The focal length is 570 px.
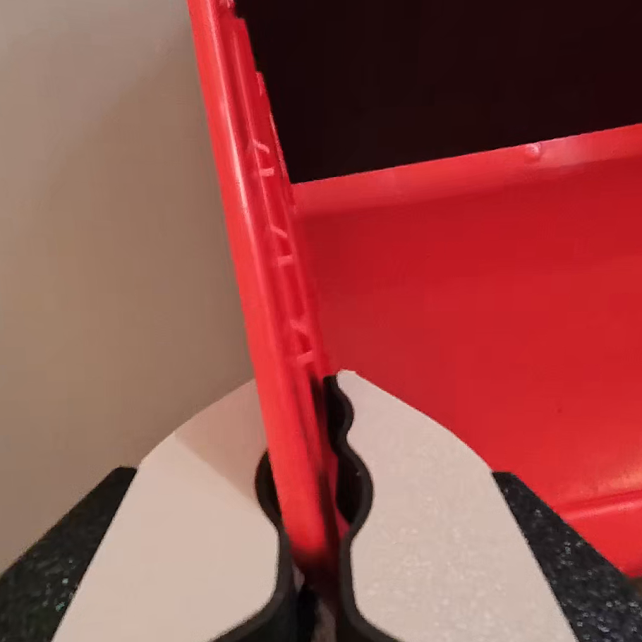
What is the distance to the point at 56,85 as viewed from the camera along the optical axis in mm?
265

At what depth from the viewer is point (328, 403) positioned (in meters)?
0.12

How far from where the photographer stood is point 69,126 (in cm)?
25.5

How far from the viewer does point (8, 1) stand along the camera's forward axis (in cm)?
29.0

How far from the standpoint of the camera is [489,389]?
191 mm

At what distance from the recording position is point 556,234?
0.709 feet

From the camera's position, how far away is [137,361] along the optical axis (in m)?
0.20

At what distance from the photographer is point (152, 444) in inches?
7.43
